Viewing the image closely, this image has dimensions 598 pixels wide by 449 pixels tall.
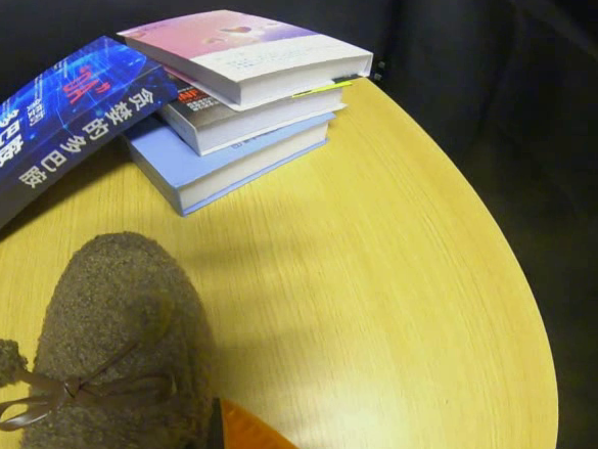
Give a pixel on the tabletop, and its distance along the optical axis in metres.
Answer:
(410, 300), 0.225 metres

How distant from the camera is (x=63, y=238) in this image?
0.723ft

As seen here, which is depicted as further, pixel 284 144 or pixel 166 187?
pixel 284 144

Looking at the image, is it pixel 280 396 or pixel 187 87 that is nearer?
pixel 280 396

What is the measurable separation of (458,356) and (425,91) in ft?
2.253

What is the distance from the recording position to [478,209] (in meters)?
0.296

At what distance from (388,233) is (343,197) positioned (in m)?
0.050

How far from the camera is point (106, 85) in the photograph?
0.206 metres

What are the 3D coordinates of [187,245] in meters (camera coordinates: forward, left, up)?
(0.230, 0.079, -0.017)

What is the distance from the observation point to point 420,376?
191 mm

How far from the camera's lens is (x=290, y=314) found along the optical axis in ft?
0.680

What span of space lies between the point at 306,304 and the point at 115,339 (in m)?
0.130

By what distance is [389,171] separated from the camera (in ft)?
1.005

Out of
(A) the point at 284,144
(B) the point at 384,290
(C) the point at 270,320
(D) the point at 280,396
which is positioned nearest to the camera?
(D) the point at 280,396

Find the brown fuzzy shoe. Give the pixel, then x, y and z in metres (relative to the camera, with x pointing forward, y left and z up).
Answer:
(119,352), at (0.102, 0.065, -0.054)

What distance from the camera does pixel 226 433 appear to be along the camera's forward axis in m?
0.099

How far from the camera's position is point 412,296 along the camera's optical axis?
227 mm

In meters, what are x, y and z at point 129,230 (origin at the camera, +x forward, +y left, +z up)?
(0.233, 0.128, -0.003)

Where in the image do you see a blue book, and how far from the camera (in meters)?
(32, 156), 0.184 meters

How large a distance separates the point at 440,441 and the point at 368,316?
11.5cm
